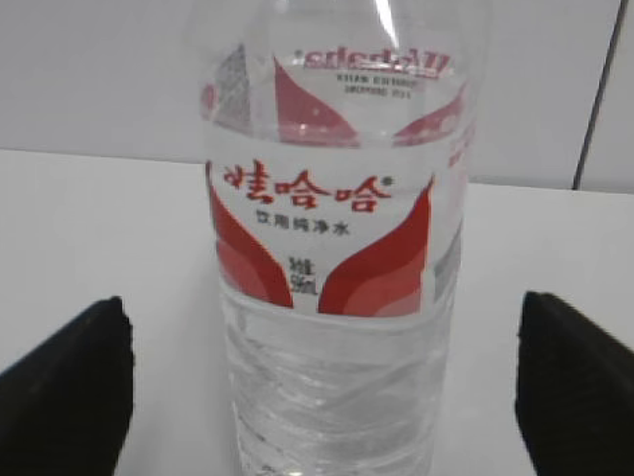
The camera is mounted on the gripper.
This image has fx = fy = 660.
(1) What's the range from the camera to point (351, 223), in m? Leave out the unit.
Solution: 0.135
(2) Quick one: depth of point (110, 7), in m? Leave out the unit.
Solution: 0.343
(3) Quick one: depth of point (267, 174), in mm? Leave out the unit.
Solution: 131
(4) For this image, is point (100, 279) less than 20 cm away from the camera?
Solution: No.
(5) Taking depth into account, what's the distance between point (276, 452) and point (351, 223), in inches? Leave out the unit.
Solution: 3.6
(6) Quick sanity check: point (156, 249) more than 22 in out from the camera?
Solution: No.
